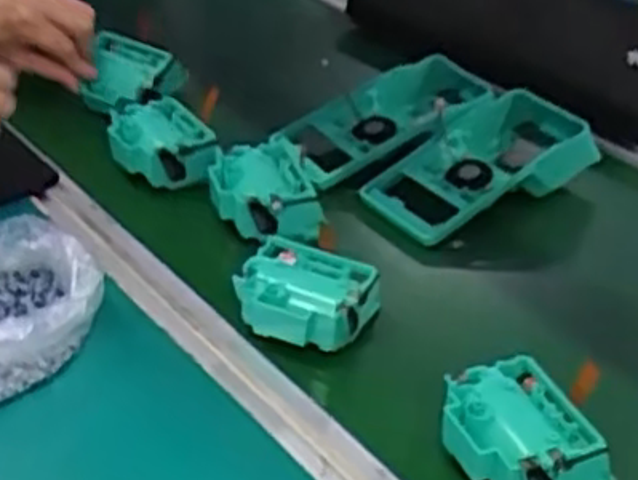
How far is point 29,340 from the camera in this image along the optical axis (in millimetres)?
549

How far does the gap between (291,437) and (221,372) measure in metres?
0.063

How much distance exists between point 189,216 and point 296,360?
0.564 ft

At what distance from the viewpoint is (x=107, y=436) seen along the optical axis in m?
0.534

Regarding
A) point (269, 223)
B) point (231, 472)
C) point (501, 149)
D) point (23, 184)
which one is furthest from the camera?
point (501, 149)

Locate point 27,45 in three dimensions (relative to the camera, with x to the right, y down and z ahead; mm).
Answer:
(-235, -156, 809)

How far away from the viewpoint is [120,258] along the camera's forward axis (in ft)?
2.162

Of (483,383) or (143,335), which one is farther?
(143,335)

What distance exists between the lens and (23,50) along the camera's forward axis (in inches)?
31.87

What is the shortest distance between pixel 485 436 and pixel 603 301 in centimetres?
21.2

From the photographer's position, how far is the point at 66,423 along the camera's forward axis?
54.4 centimetres

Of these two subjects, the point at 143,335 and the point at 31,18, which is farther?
the point at 31,18

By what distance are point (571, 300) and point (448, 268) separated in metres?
0.087

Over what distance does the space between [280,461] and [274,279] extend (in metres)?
0.131

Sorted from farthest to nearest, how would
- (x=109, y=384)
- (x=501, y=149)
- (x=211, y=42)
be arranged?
(x=211, y=42) > (x=501, y=149) > (x=109, y=384)

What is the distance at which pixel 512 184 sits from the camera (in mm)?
768

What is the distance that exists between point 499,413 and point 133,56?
1.514 feet

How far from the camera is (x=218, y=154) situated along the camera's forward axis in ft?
2.319

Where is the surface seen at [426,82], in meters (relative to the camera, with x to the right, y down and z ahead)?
(0.090, -0.132, 0.842)

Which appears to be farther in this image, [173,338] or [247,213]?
[247,213]

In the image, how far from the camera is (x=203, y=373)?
0.569 meters

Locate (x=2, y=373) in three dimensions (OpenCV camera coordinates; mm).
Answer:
(-176, 74, 548)

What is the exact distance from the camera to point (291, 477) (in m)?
0.508
